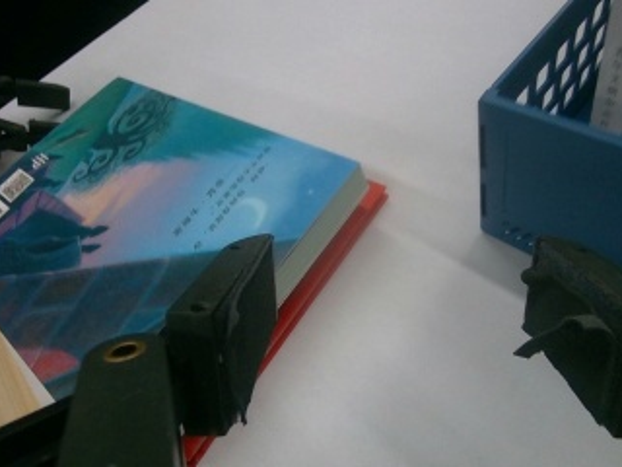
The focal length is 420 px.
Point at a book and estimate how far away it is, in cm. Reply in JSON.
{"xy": [156, 179], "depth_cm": 24.7}
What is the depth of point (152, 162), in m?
0.256
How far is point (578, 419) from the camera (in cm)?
17.1
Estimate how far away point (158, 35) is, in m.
0.448
